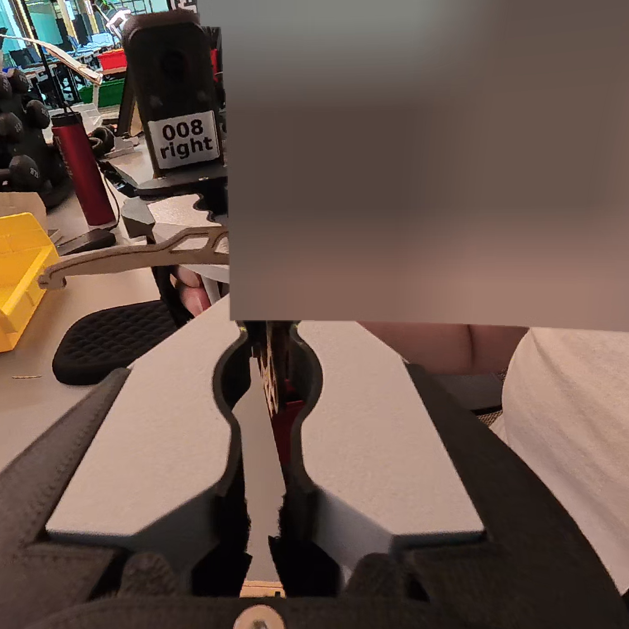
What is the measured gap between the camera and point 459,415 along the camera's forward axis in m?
0.086

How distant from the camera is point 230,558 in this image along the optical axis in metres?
0.286

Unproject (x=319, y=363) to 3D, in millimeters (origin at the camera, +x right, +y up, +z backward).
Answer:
(1, -11, -97)

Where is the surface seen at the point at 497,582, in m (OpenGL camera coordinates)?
(0.023, -0.035, -0.060)

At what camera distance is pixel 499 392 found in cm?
54.4

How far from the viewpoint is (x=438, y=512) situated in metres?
0.068

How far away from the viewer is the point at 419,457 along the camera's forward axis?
0.077 meters

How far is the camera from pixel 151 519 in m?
0.064

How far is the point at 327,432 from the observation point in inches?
3.17

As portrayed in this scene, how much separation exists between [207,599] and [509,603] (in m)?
0.038

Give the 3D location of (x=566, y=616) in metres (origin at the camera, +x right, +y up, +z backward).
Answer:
(0.030, -0.037, -0.057)

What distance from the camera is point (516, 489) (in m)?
0.073

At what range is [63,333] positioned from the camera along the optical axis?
53.0 cm
